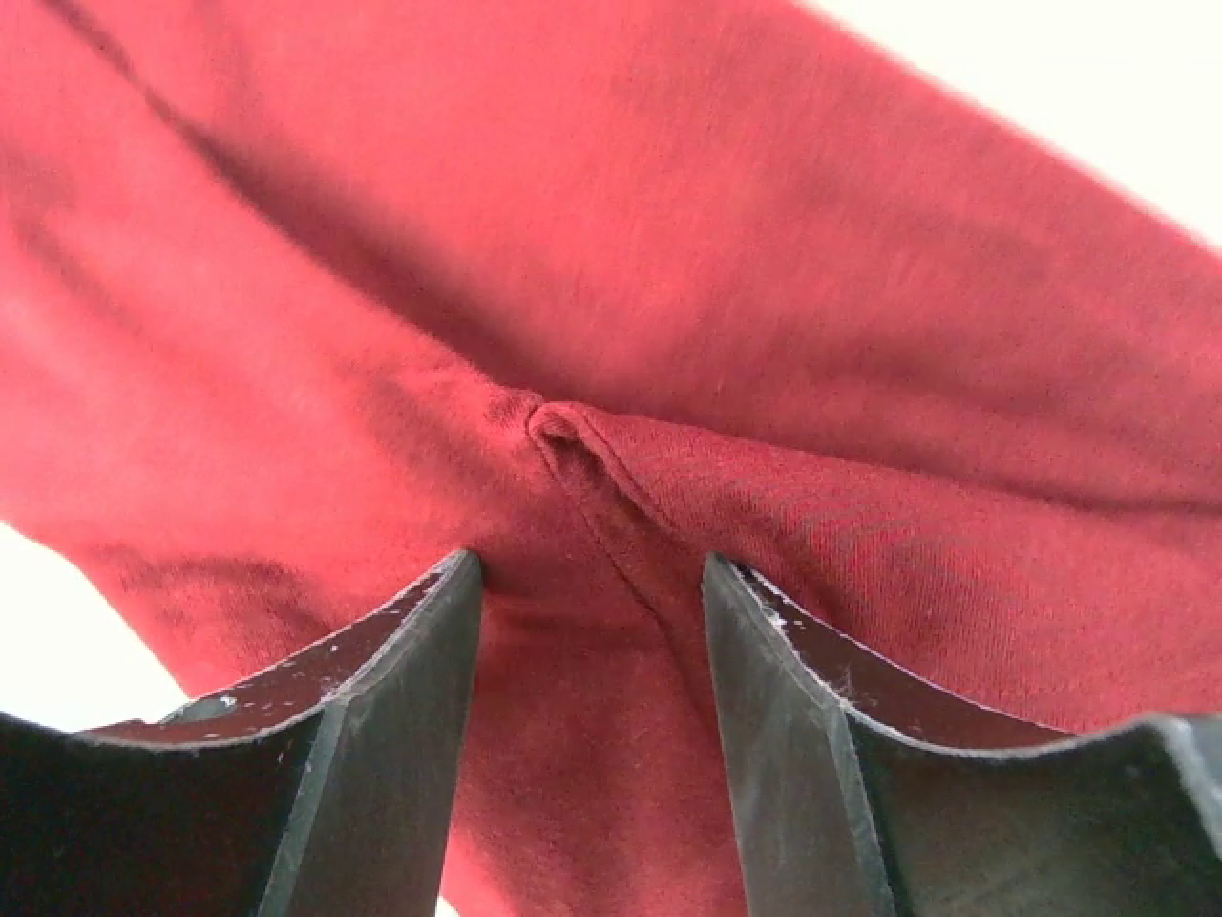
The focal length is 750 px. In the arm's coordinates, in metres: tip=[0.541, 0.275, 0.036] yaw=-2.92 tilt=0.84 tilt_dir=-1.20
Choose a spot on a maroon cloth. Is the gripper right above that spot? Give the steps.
Maroon cloth: at (592, 295)
Going straight down, the gripper lands at: (595, 563)
Offset right in the picture ~ -0.002 m
Offset up in the picture ~ 0.055 m
Picture right, in the arm's axes = (cos(yaw), sin(yaw)) = (cos(-2.92), sin(-2.92)) = (-0.976, -0.220)
Picture up, in the arm's axes = (-sin(yaw), cos(yaw)) = (0.220, -0.976)
Move = offset right * picture right + offset up * picture up = -0.002 * (-0.976, -0.220) + 0.055 * (0.220, -0.976) = (0.014, -0.053) m
New position = tip + move = (0.541, 0.275) + (0.014, -0.053) = (0.555, 0.222) m
Length of the move = sqrt(0.014**2 + (-0.053)**2) = 0.055 m
Lined up (within 0.02 m)? 0.055 >= 0.02, so no
